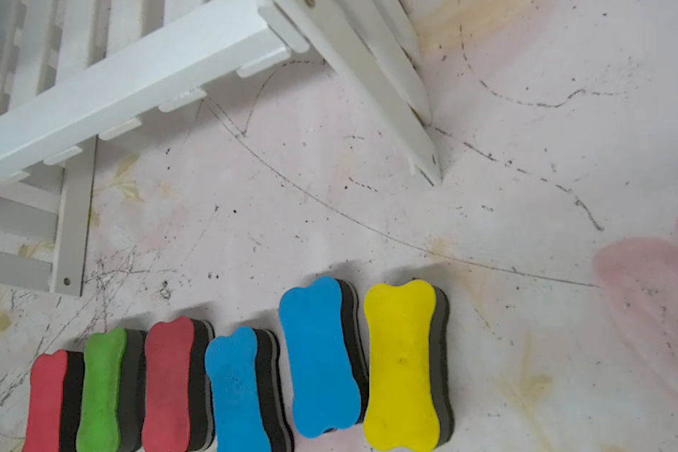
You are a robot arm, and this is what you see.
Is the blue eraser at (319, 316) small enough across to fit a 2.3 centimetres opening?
no

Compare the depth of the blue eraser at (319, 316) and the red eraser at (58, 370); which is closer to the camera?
the blue eraser

